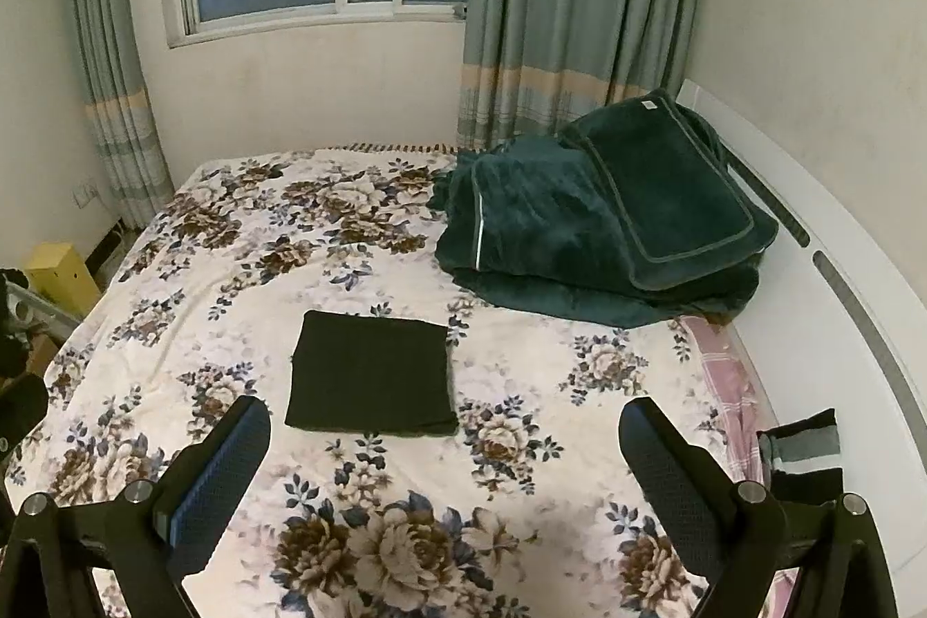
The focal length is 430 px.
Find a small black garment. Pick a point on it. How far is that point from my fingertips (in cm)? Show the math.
Where the fingertips would meet: at (446, 393), depth ≈ 12.9 cm
Small black garment: at (363, 375), depth ≈ 90.1 cm
Ahead = object depth − fingertip depth = 90.1 − 12.9 = 77.2 cm
Right of the fingertips ≈ -17.2 cm
Down from the fingertips ≈ 17.9 cm
Total distance = √(ahead² + right² + down²) = √(77.2² + (-17.2)² + 17.9²) = 81.1 cm
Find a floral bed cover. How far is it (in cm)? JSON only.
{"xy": [502, 562], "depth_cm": 65.5}
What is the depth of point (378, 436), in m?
0.822
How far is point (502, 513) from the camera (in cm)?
72.4
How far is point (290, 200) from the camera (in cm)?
142.1
